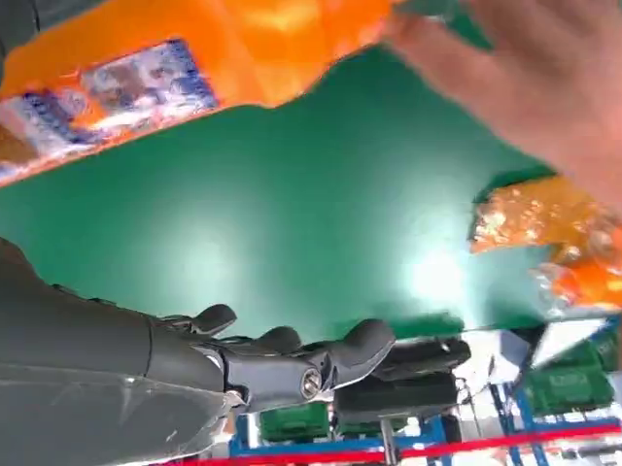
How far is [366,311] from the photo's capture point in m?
0.663

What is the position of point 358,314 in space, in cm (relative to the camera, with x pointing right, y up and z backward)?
(7.3, -12.9, -67.2)

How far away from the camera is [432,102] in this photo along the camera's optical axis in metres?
0.306

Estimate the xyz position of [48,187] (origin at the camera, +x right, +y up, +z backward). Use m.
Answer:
(-0.218, 0.038, -0.333)

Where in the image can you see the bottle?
[190,58]

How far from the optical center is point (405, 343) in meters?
0.824

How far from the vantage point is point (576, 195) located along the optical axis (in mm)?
419

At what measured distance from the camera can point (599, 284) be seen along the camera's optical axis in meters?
0.500

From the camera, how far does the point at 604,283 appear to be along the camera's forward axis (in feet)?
1.632

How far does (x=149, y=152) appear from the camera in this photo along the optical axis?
1.024 feet

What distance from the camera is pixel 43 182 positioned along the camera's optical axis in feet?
1.070

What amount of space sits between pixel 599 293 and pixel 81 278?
1.969 feet
